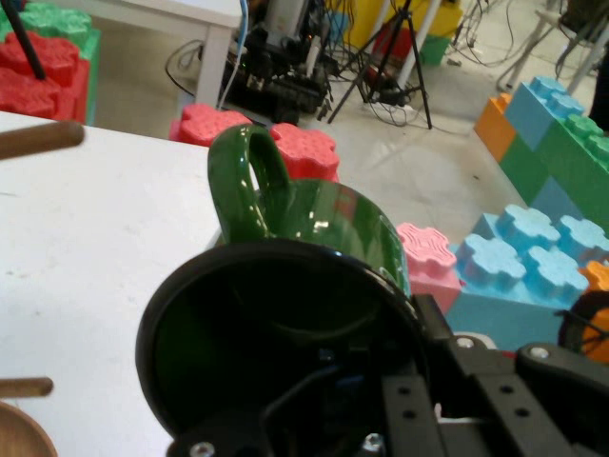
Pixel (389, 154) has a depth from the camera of 2.1 metres.
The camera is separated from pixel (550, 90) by 2.2 metres.
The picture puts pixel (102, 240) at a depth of 0.6 metres.
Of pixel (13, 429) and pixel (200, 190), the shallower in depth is pixel (13, 429).
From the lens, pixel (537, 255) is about 1.3 metres away.
